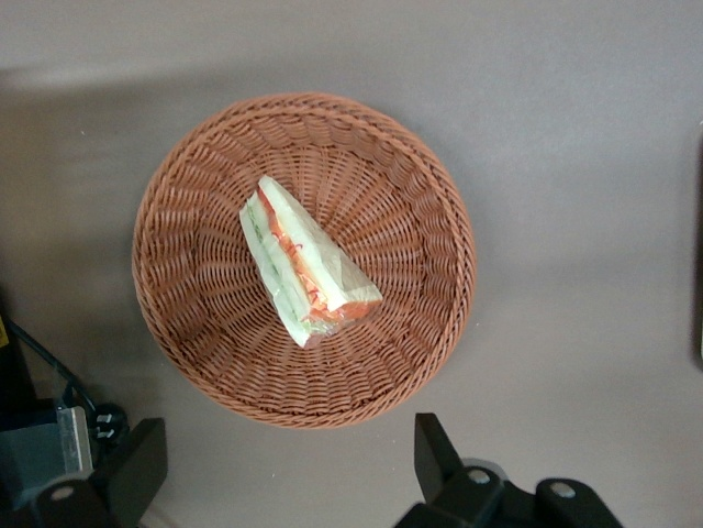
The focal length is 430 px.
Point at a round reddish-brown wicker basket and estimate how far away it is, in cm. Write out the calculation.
Position in the image: (424, 330)
Edge pixels: (167, 157), (442, 364)
Apparent size = sqrt((442 - 167)^2 + (364 - 157)^2) = 344 px
Real size: about 28.9 cm
Depth = focal length * real size / apparent size = 430 * 28.9 / 344 = 36.1 cm
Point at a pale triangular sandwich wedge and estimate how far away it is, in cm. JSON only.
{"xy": [305, 262], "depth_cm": 30.7}
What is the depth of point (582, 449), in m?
0.457
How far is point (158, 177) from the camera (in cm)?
34.5
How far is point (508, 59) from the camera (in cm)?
37.1
